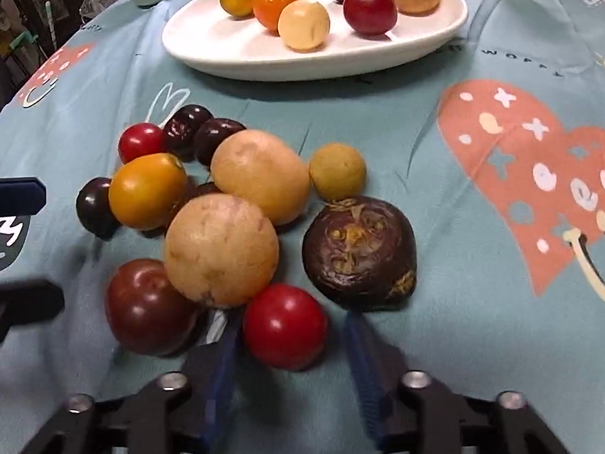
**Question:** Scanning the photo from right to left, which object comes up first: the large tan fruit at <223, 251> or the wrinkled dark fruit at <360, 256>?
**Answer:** The wrinkled dark fruit

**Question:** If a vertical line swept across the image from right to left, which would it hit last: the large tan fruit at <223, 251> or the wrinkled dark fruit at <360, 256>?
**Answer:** The large tan fruit

